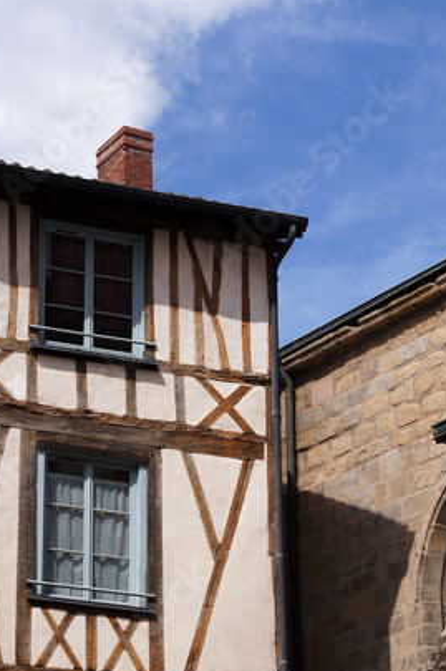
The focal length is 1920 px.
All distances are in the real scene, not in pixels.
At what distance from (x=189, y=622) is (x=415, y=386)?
10.9ft

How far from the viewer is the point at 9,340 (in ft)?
47.8

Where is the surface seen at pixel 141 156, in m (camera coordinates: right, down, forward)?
(-0.70, -1.54, 16.69)

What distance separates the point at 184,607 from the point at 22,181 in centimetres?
353

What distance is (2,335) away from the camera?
14.6m

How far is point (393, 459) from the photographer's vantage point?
16235mm

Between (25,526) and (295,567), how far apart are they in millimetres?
3673

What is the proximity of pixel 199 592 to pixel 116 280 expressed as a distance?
2619 mm

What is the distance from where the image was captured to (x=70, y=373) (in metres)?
14.6

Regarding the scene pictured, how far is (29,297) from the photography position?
48.4 feet

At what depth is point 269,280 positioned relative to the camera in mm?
15699

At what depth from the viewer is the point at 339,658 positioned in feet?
53.0

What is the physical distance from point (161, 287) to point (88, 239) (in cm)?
70

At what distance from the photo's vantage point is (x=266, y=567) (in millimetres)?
14610

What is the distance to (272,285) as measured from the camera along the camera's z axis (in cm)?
1569

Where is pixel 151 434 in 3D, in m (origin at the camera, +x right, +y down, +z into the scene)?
(-0.55, 0.76, 14.68)

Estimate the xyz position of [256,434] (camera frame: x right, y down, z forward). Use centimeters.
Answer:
(26, 78, 1504)

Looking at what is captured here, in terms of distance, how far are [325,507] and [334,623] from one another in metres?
1.09
